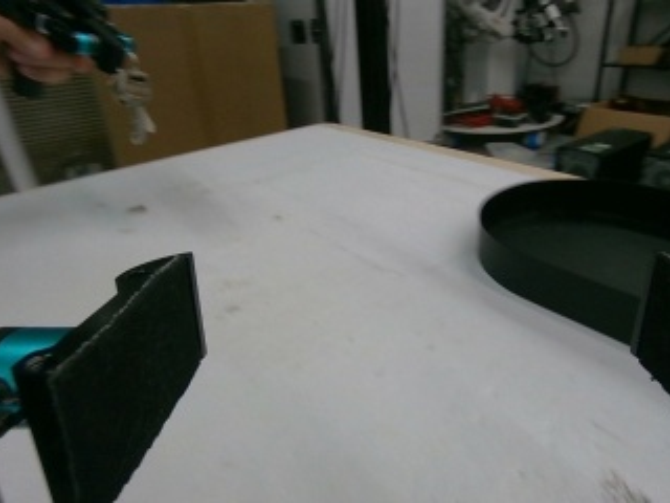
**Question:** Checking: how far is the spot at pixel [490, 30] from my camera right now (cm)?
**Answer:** 258.5 cm.

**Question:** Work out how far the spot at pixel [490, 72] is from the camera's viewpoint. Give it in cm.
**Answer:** 287.6 cm.

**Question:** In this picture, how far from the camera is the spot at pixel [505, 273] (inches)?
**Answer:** 10.9 in.

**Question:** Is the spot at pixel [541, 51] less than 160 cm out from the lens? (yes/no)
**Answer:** No.

